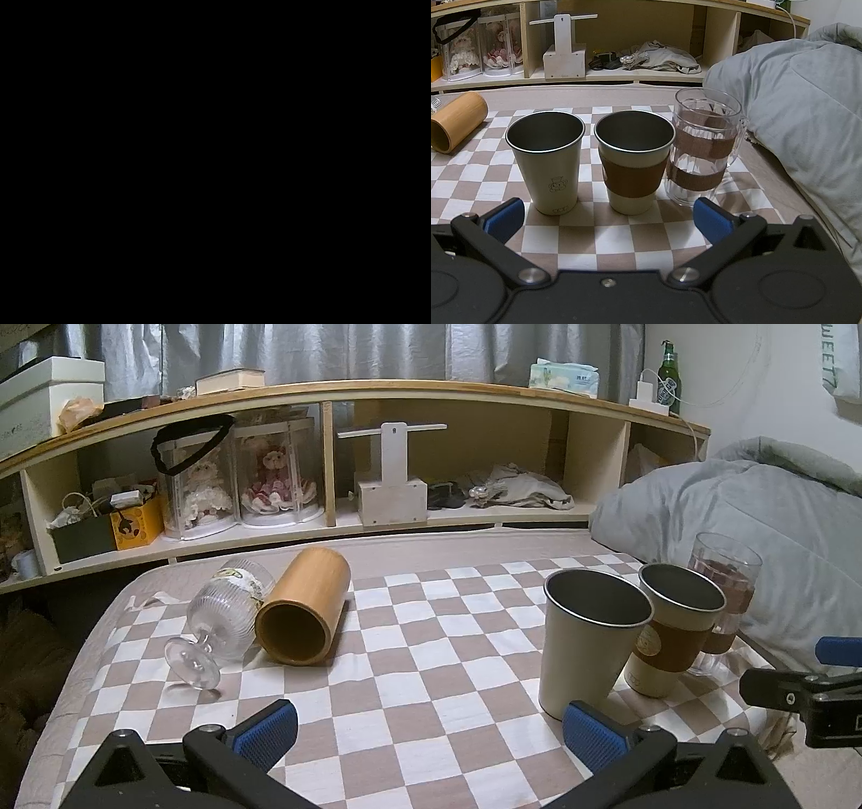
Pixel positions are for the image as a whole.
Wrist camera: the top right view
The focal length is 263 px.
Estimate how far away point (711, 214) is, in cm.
10.5
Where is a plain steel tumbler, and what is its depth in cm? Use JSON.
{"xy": [546, 162], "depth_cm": 24.4}
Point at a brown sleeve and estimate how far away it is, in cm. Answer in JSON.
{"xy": [634, 167], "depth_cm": 24.9}
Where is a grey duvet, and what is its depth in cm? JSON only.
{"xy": [817, 115], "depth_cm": 39.2}
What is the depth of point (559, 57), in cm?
77.3
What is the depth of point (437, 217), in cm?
27.5
